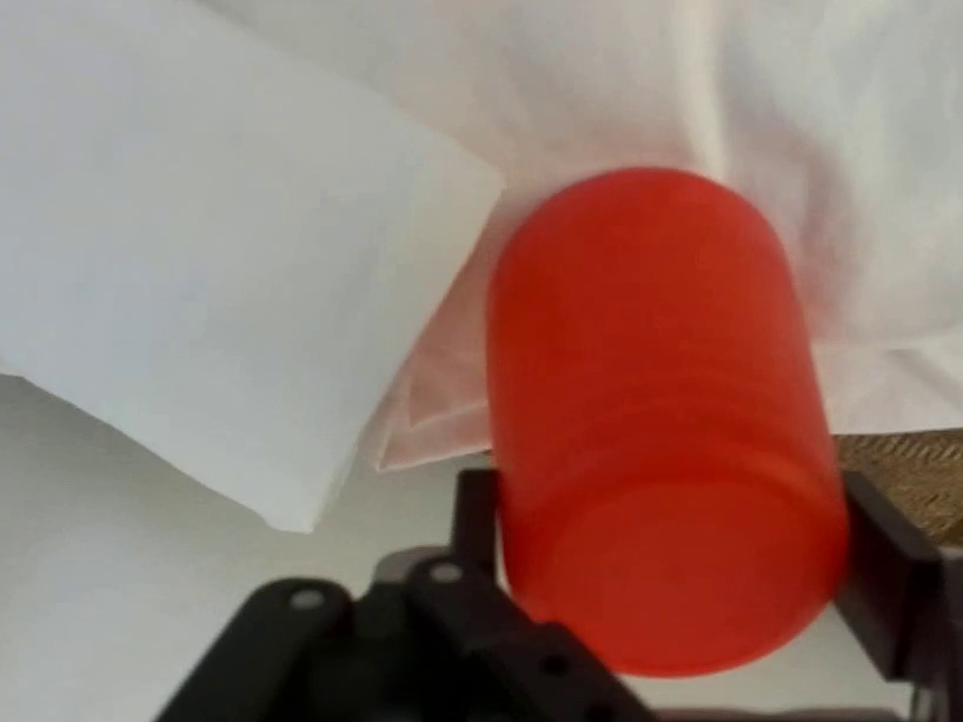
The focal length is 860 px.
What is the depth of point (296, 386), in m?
0.18
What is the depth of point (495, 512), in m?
0.14
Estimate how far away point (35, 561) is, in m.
0.29
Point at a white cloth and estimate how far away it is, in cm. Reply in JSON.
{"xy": [157, 222], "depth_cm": 16.5}
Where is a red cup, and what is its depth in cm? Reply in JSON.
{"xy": [664, 451], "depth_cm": 14.1}
